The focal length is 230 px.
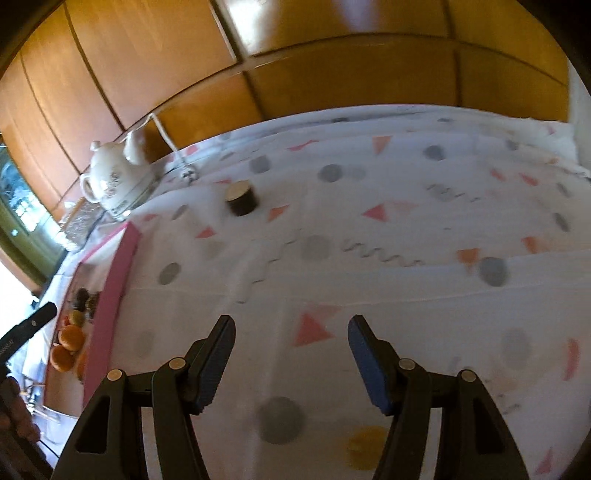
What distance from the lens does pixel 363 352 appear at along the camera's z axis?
0.089 metres

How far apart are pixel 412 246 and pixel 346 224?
0.207 ft

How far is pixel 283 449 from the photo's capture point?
0.324ft

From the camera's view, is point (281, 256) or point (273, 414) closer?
point (273, 414)

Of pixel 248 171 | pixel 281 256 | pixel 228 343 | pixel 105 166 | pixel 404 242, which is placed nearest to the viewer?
pixel 228 343

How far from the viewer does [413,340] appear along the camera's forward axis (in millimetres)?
122

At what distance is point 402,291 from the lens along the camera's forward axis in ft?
0.478

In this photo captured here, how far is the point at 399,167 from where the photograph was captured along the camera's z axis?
0.229m

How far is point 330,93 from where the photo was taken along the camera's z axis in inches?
12.91

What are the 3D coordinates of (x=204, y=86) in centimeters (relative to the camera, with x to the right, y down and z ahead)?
(-17.2, -34.3, 33.6)

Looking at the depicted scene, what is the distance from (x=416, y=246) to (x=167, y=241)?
0.279 m

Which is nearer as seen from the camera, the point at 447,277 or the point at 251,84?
the point at 447,277

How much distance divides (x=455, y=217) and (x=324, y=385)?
18.1cm

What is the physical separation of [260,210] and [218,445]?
0.745 feet

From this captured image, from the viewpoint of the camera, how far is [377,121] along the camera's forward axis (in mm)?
309

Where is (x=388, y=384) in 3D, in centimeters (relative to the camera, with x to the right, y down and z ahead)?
(3.4, 4.4, 6.4)

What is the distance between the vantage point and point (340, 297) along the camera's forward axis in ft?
0.518
